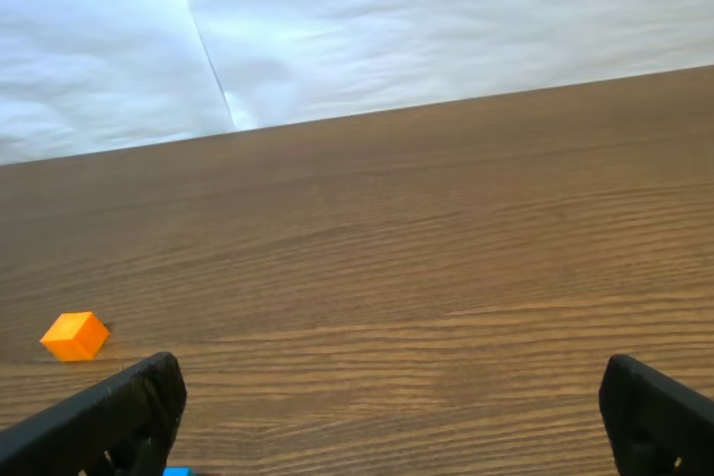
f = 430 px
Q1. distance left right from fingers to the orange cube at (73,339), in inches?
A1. left by 9.3

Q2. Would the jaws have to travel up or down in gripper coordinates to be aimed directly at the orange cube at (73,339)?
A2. down

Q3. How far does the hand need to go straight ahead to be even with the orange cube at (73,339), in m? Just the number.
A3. 0.166

